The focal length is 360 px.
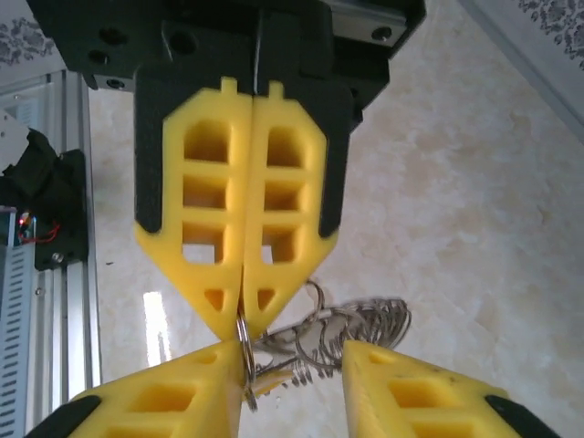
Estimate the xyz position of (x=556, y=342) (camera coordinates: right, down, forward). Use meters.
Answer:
(0.295, 0.134, 0.396)

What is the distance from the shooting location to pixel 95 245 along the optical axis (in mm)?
503

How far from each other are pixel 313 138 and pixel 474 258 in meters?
0.425

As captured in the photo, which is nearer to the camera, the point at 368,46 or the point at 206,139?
the point at 206,139

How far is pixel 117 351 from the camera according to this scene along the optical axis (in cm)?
43.5

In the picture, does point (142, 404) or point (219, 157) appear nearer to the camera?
point (142, 404)

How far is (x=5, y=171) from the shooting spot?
0.398 metres

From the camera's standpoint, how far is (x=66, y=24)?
9.0 centimetres

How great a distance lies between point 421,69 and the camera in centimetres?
59.9

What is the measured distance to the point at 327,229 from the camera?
97mm

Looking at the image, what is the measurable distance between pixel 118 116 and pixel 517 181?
0.635m

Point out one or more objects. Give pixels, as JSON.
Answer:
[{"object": "keyring", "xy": [245, 339]}]

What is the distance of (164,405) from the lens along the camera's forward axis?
0.073 metres

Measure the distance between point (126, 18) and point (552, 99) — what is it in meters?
0.655

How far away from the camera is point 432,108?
560 millimetres

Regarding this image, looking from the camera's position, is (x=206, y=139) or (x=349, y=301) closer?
(x=206, y=139)

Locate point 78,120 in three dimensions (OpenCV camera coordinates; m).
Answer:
(-0.372, -0.177, 0.617)

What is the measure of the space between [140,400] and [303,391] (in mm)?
366
